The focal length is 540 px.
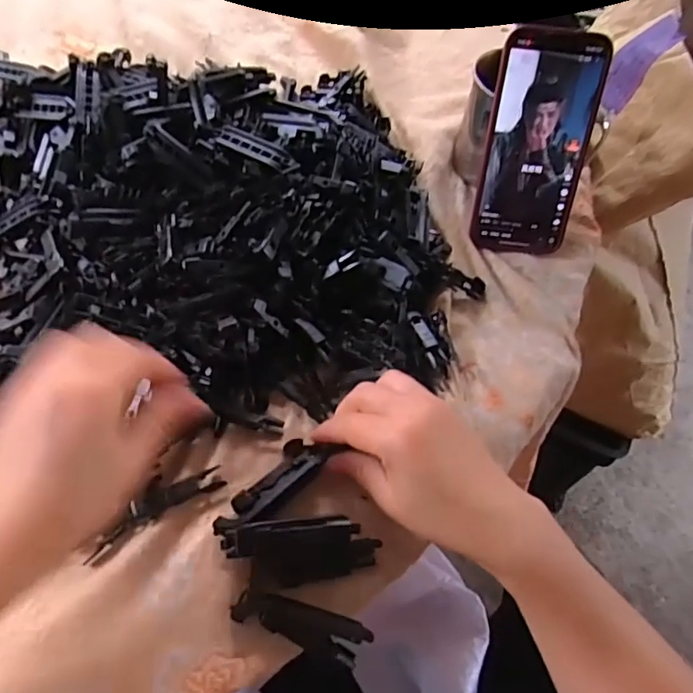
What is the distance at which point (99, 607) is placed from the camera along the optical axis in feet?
0.982

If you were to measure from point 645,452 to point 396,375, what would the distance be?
3.240 ft

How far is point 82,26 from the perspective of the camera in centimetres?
58.9

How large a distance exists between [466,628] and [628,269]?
479 millimetres

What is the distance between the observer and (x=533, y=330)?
407 millimetres

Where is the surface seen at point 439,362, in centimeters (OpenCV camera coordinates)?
(6.5, 1.1, 37.9)

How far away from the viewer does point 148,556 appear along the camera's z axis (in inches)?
12.37

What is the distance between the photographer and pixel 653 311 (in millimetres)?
729

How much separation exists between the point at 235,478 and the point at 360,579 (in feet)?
0.322

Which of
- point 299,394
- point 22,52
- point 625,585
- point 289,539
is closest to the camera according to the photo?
point 289,539

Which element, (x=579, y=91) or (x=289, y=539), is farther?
(x=579, y=91)

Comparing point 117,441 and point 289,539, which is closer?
point 117,441

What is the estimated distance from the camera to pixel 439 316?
1.311 ft

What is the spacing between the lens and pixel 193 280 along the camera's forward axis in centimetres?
35.6

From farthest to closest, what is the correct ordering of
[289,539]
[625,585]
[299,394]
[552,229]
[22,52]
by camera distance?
[625,585] > [22,52] > [552,229] > [299,394] > [289,539]

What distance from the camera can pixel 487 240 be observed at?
444 millimetres

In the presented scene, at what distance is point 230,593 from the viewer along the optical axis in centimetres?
30.9

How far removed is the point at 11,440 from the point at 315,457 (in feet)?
0.536

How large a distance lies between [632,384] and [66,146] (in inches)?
29.85

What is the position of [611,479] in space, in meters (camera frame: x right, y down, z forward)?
(0.539, 0.271, 1.101)

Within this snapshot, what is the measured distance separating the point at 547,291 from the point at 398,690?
1.637ft

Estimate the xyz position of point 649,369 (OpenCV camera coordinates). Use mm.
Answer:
(431, 33, 767)
